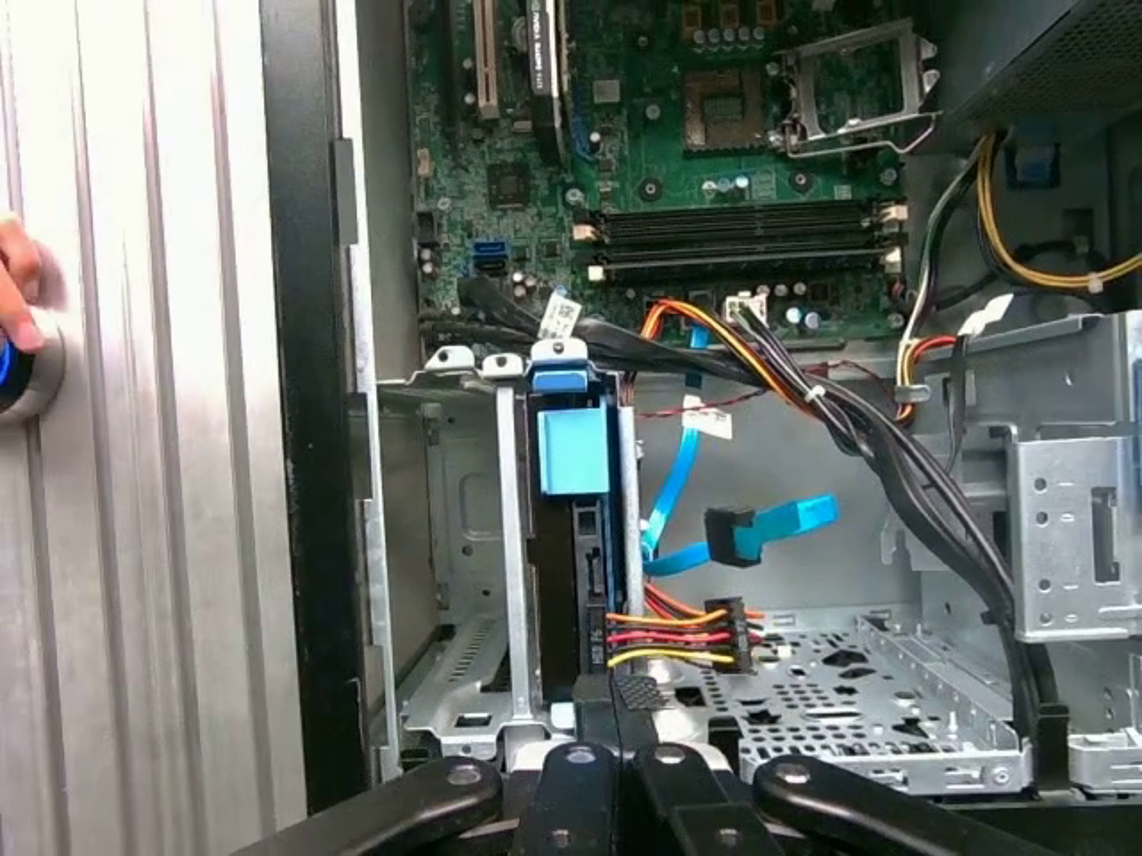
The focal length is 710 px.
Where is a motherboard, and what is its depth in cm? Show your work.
Position in the image: (604, 159)
Edges: (414, 173), (900, 173)
Apparent span = 900 - 414 = 486 px
Actual span ≈ 24.2 cm
Distance = focal length · actual span / apparent span = 710 · 24.2 / 486 = 35.4 cm
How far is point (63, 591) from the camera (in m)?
0.39
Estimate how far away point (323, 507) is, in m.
0.21
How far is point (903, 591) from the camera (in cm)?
36.9
